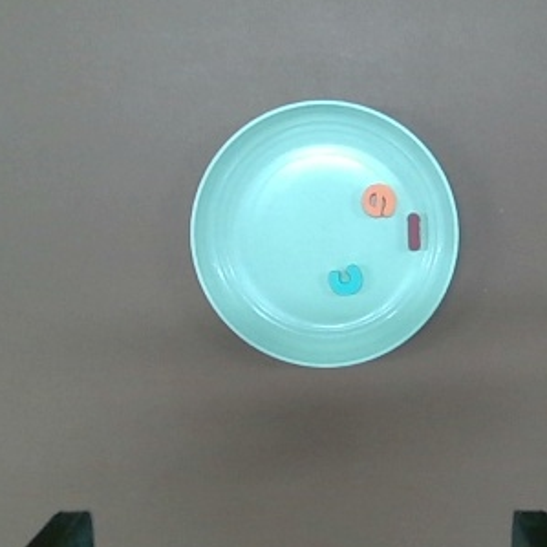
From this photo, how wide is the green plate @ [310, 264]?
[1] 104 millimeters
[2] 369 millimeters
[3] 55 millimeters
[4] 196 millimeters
4

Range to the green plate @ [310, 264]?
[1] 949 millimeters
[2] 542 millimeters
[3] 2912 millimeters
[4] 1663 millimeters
2

